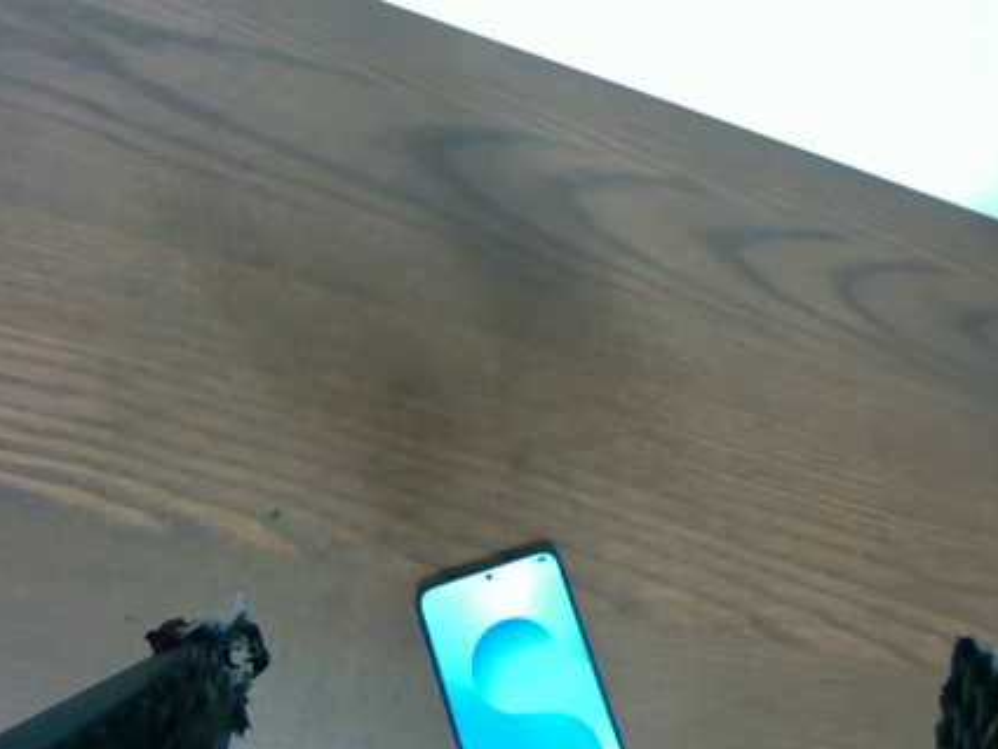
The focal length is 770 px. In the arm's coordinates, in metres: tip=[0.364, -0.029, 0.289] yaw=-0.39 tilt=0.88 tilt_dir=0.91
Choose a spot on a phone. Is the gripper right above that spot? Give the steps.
Phone: pixel (508, 644)
Where the gripper would land: (398, 713)
Offset right in the image ≈ 0.049 m
Offset up in the image ≈ 0.033 m
Image right, in the arm's axes = (cos(yaw), sin(yaw)) = (cos(-0.39), sin(-0.39)) = (0.925, -0.380)
Image up, in the arm's axes = (-sin(yaw), cos(yaw)) = (0.380, 0.925)
Move = offset right * image right + offset up * image up = 0.049 * (0.925, -0.380) + 0.033 * (0.380, 0.925) = (0.058, 0.012) m
Goal = tip + move = (0.364, -0.029) + (0.058, 0.012) = (0.422, -0.017) m
Length of the move = sqrt(0.058^2 + 0.012^2) = 0.059 m
Lined up (within 0.02 m)? 0.059 >= 0.02, so no
